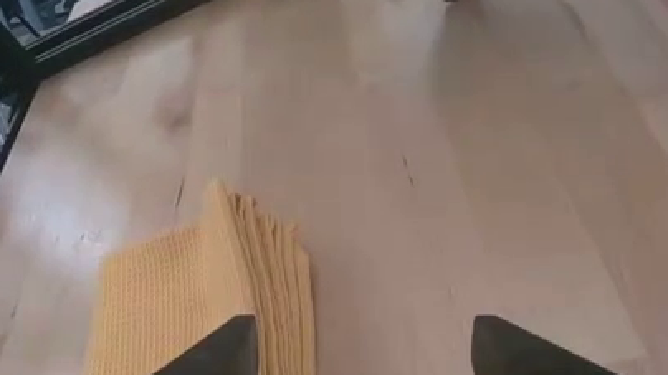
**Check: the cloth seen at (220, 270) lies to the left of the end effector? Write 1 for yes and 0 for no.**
1

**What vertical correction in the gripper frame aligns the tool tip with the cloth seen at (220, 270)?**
It's 0.045 metres down.

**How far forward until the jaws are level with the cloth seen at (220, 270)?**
0.163 metres or so.

